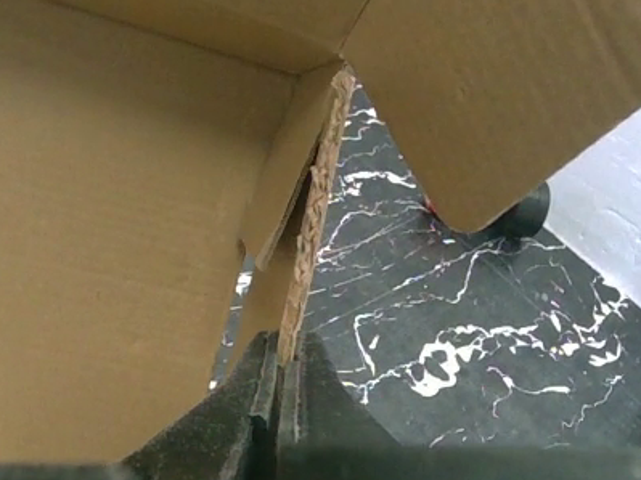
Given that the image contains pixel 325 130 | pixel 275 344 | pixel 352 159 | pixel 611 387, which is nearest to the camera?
pixel 275 344

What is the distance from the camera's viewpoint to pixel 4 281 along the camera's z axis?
0.192 m

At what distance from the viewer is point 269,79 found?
199 millimetres

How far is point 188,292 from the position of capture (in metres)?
0.201

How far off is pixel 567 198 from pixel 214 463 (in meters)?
0.455

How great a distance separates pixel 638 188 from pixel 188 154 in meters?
0.355

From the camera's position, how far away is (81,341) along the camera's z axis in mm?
197

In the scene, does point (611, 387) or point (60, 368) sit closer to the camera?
point (60, 368)

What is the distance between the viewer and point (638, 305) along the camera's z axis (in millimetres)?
467

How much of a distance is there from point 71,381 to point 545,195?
13.70 inches

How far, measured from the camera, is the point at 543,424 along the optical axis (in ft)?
1.187

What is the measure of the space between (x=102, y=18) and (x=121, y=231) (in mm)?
59

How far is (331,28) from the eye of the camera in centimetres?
16.3

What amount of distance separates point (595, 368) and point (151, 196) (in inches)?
12.17

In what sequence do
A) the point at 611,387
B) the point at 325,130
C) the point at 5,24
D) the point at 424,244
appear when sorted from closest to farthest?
1. the point at 325,130
2. the point at 5,24
3. the point at 611,387
4. the point at 424,244

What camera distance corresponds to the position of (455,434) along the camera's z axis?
13.35 inches

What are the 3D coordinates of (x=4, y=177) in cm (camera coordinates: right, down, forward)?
(-8.6, -1.7, 19.0)

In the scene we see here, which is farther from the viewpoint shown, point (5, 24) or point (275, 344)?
point (5, 24)

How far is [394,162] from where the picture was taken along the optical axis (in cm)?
50.1

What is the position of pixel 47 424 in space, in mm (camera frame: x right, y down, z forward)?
(-78, 53, 196)

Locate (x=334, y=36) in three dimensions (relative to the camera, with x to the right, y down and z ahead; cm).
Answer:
(0.3, -4.8, 16.6)

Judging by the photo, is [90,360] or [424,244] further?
[424,244]

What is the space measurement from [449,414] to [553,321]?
0.118 m
